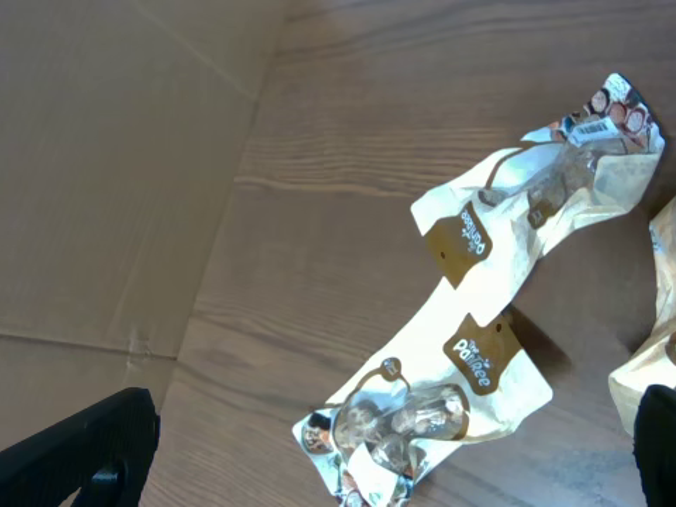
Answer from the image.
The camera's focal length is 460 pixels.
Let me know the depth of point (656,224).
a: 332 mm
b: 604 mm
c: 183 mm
a: 332 mm
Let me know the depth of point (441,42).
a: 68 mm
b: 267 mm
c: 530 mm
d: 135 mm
c: 530 mm
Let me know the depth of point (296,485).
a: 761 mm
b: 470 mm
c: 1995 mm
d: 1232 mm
b: 470 mm
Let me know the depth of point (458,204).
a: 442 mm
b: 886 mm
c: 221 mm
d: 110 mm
a: 442 mm
